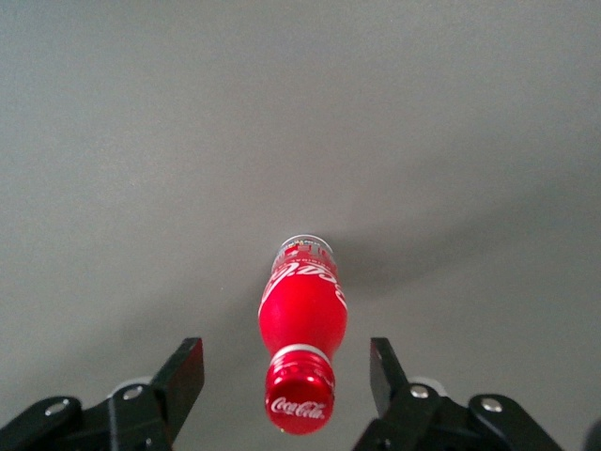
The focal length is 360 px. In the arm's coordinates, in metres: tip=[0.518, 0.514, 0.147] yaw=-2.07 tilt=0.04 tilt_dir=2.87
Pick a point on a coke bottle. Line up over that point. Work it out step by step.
Coke bottle: pixel (302, 347)
Spot straight below the gripper: (282, 350)
Offset right in the image ≈ 0.009 m
Offset up in the image ≈ 0.002 m
Image right, in the arm's axes = (cos(yaw), sin(yaw)) = (cos(-2.07), sin(-2.07)) = (-0.479, -0.878)
Image up, in the arm's axes = (-sin(yaw), cos(yaw)) = (0.878, -0.479)
Move = offset right · image right + offset up · image up = 0.009 · (-0.479, -0.878) + 0.002 · (0.878, -0.479) = (-0.003, -0.009) m
Goal = tip + move = (0.518, 0.514) + (-0.003, -0.009) = (0.515, 0.505) m
Length of the move = √((-0.003)² + (-0.009)²) = 0.009 m
Lined up already (within 0.02 m)? 0.009 < 0.02, so yes
